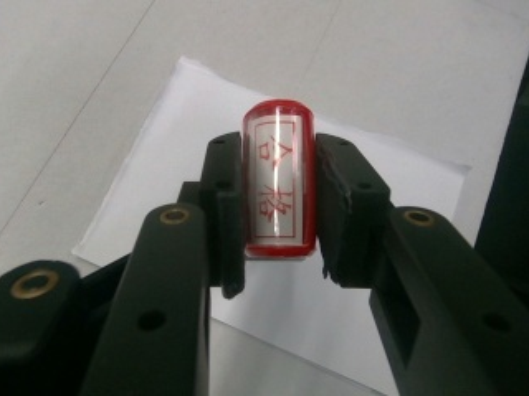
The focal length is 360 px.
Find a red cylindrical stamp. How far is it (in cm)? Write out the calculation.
Position in the image: (278, 177)
Endpoints: (276, 99), (280, 256)
Span in pixels = sqrt((280 - 276)^2 + (256 - 99)^2) = 157 px
Real span: about 4.7 cm
Distance from the camera = focal length * real span / span in pixels = 360 * 4.7 / 157 = 10.8 cm
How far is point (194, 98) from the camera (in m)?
0.179
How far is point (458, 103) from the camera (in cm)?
19.0
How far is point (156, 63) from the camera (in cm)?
18.4
